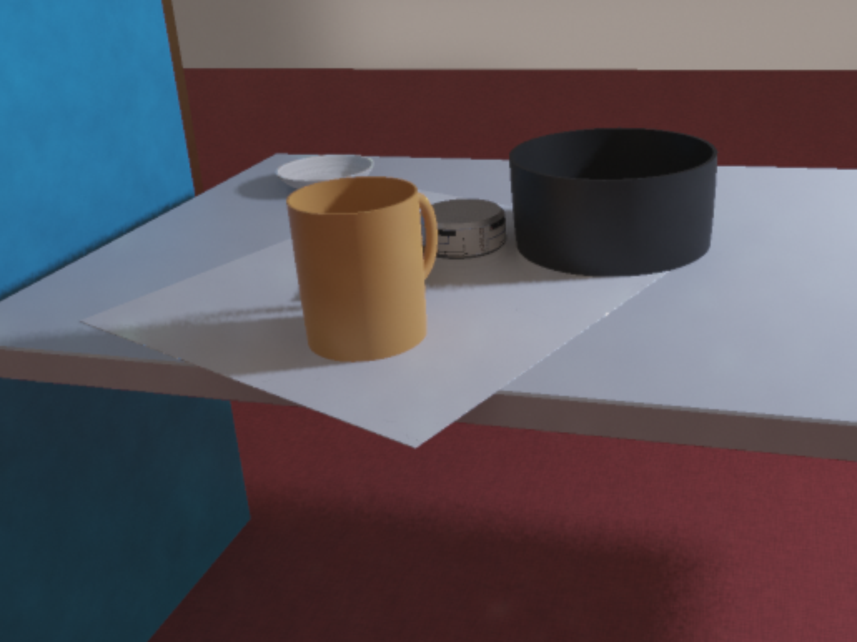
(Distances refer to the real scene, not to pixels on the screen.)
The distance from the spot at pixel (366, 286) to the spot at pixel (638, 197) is 25.3 centimetres.
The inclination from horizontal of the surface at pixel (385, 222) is 90°.
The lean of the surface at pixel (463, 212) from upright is 90°.
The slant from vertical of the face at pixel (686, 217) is 2°.
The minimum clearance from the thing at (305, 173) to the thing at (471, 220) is 18.6 centimetres.
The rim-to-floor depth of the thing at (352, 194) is 10.7 centimetres.
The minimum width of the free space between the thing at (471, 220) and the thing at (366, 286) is 8.8 centimetres.
